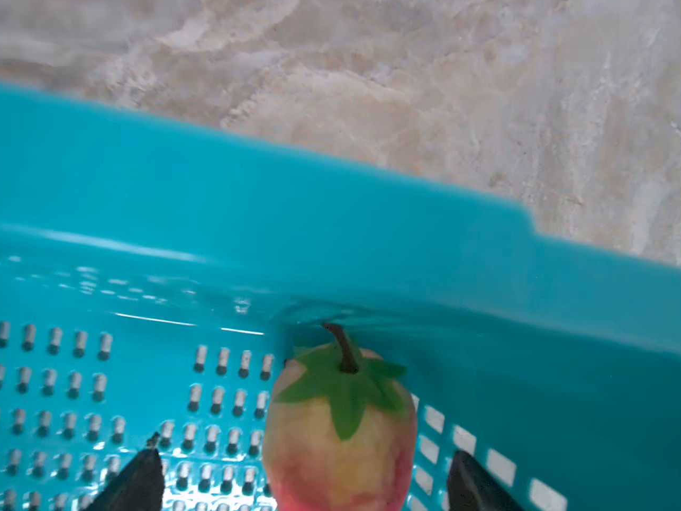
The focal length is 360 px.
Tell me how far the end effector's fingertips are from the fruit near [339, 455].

8 mm

